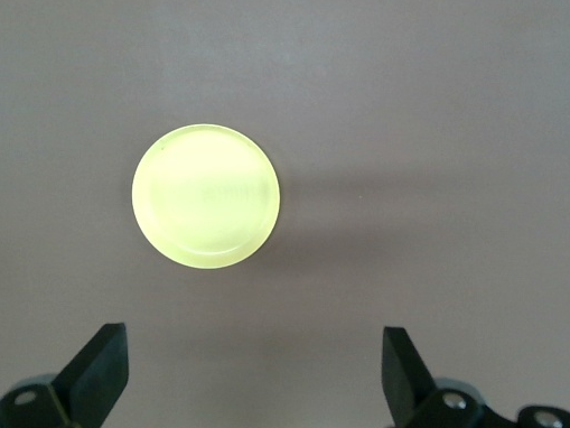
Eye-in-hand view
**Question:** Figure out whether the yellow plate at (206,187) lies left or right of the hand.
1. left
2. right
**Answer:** 1. left

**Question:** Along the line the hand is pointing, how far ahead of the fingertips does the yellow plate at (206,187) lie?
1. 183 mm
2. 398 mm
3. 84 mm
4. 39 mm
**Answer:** 2. 398 mm

